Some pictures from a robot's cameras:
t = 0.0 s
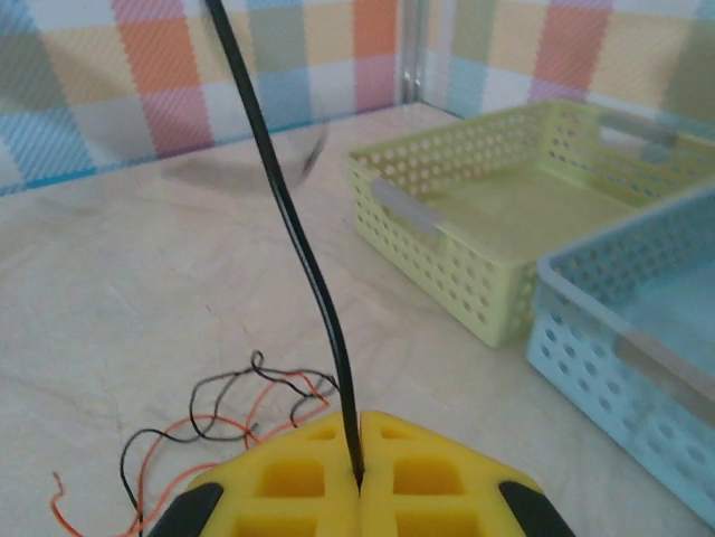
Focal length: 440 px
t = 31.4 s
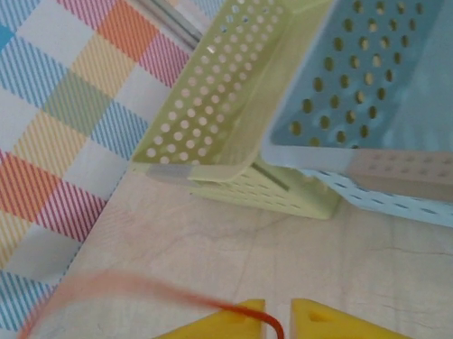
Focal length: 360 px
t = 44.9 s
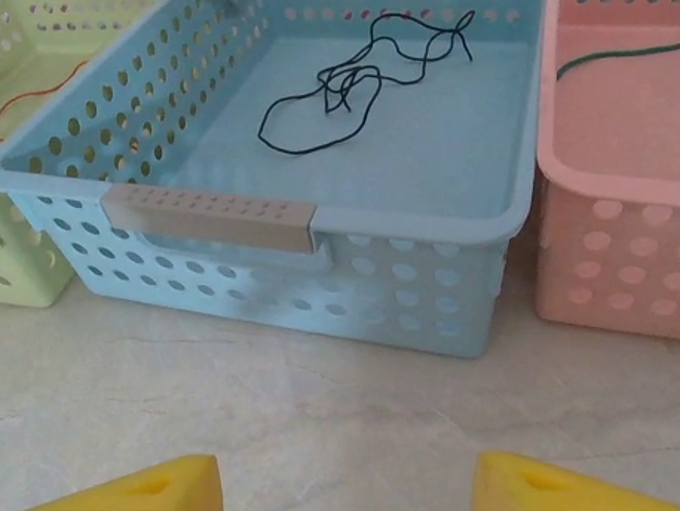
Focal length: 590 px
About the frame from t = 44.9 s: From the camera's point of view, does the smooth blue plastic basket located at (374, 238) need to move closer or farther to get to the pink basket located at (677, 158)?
farther

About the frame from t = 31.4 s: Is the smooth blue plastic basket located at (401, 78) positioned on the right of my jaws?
yep

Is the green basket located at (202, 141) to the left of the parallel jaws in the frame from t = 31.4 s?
yep

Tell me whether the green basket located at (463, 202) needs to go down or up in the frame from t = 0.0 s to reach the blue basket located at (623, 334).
down

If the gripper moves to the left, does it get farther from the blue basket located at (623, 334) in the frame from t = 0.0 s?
yep

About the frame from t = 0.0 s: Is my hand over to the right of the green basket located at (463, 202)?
nope

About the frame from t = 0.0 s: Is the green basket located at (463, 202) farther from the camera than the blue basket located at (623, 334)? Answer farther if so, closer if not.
farther

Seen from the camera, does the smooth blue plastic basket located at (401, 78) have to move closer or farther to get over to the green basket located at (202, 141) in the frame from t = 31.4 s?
farther

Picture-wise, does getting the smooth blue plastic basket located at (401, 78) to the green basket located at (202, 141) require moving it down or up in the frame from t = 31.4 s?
down

